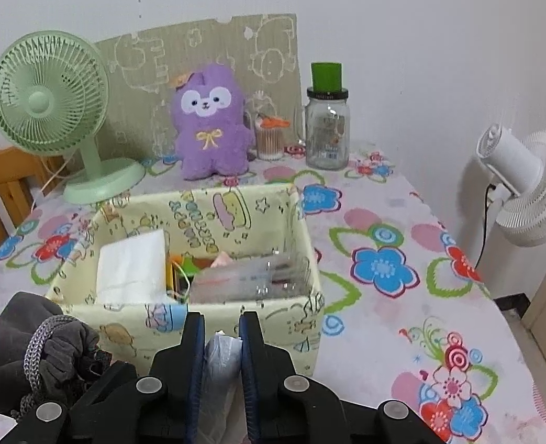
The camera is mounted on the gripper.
Compute the depth of the white tissue pack at x=133, y=267 in camera coordinates. Give it in millimeters.
234
Checking: how far is the green fan at x=49, y=107 from my camera right now in millimeters?
373
Measure how far the white plastic packet at x=219, y=359 and the purple plush at x=212, y=123 are from each other. Give it in millimeters.
481
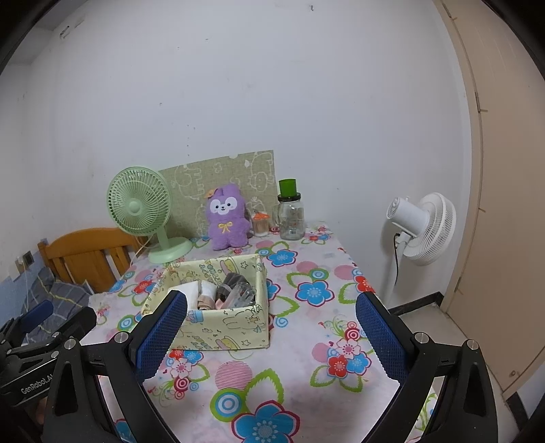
Compute the depth of the pale yellow cartoon-print box at x=224, y=332 in camera coordinates. Give it in millimeters.
282
Checking: how far is pixel x=420, y=270 from my camera right now in millimeters?
958
Measure how far pixel x=242, y=291 and the purple plush toy at x=227, y=218 are from each other. Give it in millimeters.
392
